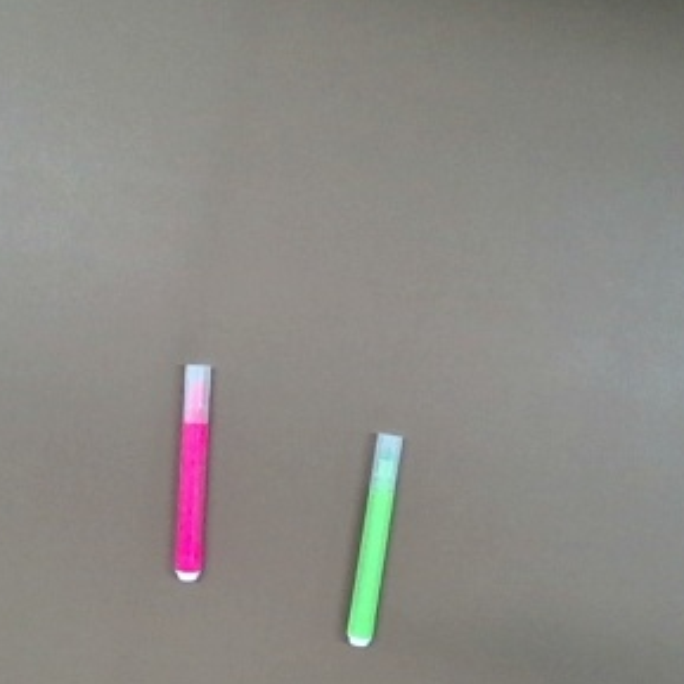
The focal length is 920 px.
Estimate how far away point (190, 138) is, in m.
0.551
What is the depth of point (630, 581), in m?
0.568
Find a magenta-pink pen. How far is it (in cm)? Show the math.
Position in the image: (197, 375)
Endpoints: (188, 581), (197, 366)
Size in pixels = √((197 - 188)² + (581 - 366)²) = 215 px
Real size ≈ 13.2 cm
Depth = focal length × real size / size in pixels = 920 × 13.2 / 215 = 56.5 cm
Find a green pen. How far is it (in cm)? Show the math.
Position in the image: (386, 446)
Endpoints: (359, 647), (389, 434)
Size in pixels = √((389 - 359)² + (647 - 434)²) = 215 px
Real size ≈ 13.2 cm
Depth = focal length × real size / size in pixels = 920 × 13.2 / 215 = 56.5 cm
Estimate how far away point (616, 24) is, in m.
0.544
